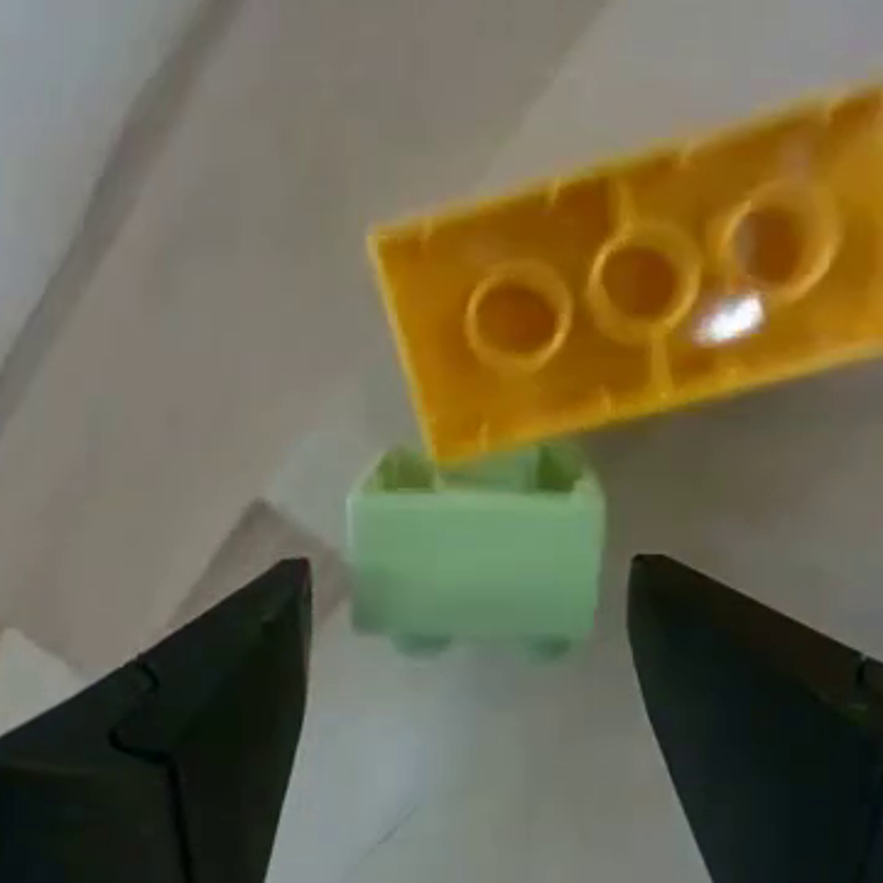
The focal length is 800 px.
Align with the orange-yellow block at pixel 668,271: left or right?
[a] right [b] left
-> a
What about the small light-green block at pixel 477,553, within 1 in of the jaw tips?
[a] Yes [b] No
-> a
